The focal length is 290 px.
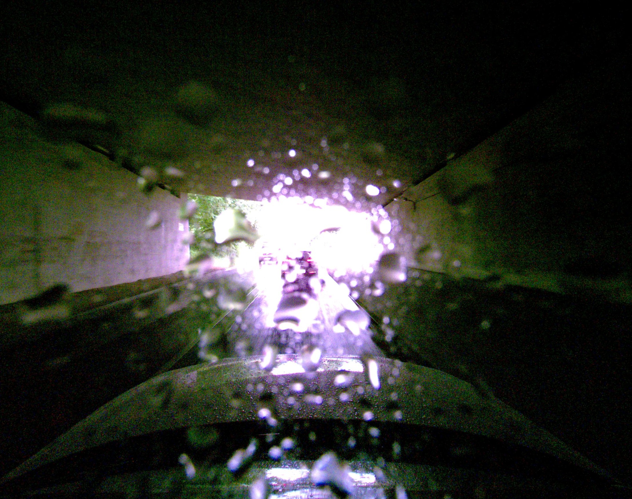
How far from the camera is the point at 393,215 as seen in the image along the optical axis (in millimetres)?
19889

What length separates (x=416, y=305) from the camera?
671 cm

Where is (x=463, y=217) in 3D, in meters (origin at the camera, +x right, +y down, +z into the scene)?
(5.77, -1.23, 11.68)

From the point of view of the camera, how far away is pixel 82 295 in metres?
8.48

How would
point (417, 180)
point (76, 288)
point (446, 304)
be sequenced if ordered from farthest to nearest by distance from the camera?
point (417, 180) > point (76, 288) > point (446, 304)

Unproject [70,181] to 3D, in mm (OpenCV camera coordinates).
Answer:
(-8075, -2199, 8830)

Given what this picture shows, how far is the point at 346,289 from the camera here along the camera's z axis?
9738mm

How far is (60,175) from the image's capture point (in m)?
8.47

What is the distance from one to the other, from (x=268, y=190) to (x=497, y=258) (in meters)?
12.9

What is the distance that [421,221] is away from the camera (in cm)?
1560

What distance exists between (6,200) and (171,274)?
9024mm

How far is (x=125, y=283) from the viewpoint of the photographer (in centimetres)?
1167

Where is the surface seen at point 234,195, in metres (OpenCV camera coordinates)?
(-5.52, -3.62, 18.99)

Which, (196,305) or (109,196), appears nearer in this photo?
(196,305)

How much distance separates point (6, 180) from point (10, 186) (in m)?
0.19

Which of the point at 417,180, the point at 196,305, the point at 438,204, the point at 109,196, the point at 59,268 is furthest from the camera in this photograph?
the point at 417,180

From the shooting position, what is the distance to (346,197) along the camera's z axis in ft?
66.8

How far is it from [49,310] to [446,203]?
46.2 ft

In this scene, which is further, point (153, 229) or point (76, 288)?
point (153, 229)

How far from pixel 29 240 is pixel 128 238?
15.3 ft

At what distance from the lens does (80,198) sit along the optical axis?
9.29m

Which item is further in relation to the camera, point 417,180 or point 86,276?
point 417,180

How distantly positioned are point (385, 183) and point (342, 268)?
5685 mm
